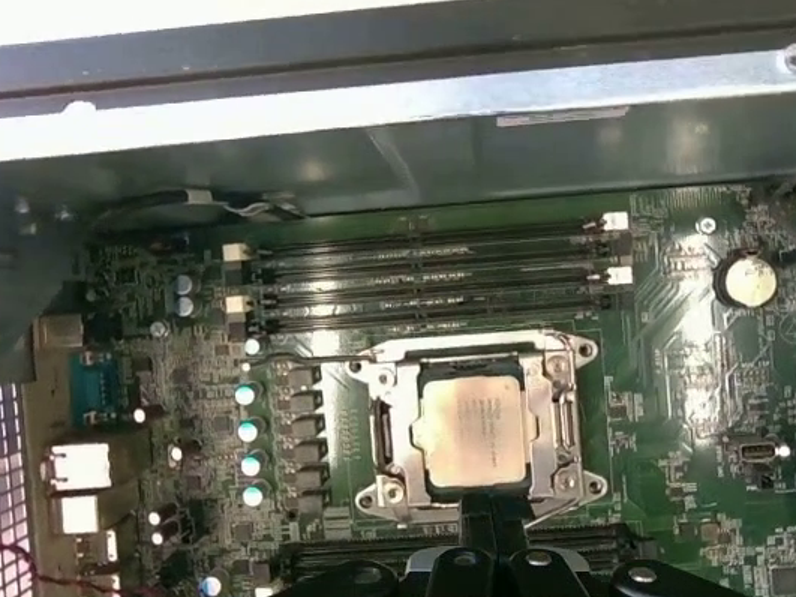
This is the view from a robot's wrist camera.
**Question:** Where in the image can you see the cpu? Write "n/a" for anything that's not in the picture.
**Answer:** (474, 431)

**Question:** Can you see the metal-framed socket? (yes/no)
**Answer:** yes

